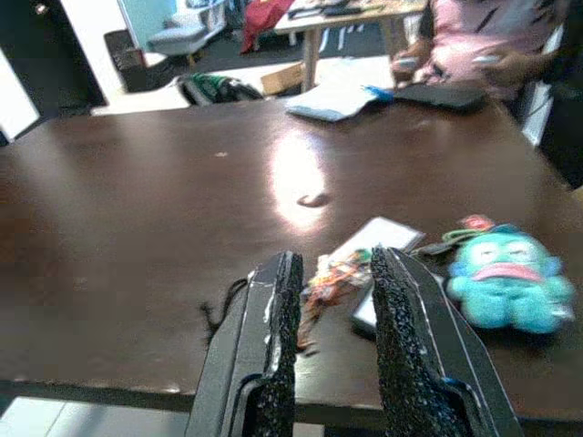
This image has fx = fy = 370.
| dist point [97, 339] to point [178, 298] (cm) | 8 |
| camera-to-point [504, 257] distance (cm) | 30 |
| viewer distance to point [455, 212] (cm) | 41 |
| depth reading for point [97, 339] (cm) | 34 |
